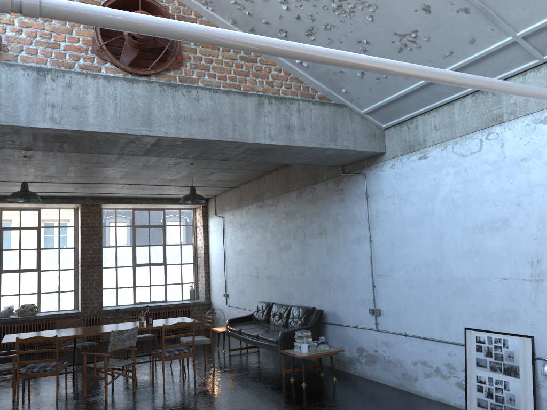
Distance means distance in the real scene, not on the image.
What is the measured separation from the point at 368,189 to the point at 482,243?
2233 millimetres

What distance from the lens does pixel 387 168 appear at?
7026mm

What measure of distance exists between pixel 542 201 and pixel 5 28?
5.93 meters

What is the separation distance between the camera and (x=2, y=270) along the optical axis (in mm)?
12555

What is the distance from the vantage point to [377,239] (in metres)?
7.21

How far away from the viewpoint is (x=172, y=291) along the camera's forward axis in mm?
14471

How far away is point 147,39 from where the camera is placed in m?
5.50

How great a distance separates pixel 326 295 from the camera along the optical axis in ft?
27.8

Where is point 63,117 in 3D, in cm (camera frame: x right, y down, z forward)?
(-227, -95, 511)

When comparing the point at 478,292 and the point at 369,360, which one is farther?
the point at 369,360

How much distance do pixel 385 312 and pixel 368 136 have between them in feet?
8.55

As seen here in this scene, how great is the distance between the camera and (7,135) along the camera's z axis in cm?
522

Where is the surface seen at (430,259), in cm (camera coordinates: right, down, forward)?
(207, 72, 625)

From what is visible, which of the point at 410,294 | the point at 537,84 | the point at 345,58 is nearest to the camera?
the point at 345,58

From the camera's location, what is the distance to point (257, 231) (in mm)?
11170

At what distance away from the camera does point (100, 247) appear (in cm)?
1298

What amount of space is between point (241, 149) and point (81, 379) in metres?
5.19

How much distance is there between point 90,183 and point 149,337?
3864 millimetres

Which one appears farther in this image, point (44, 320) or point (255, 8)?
point (44, 320)

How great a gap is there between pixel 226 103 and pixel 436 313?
3815 millimetres

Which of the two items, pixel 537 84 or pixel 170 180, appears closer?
pixel 537 84

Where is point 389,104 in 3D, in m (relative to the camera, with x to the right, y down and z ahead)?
(1.58, -1.38, 6.49)

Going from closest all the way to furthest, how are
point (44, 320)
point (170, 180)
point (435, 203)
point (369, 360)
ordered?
point (435, 203) → point (369, 360) → point (170, 180) → point (44, 320)
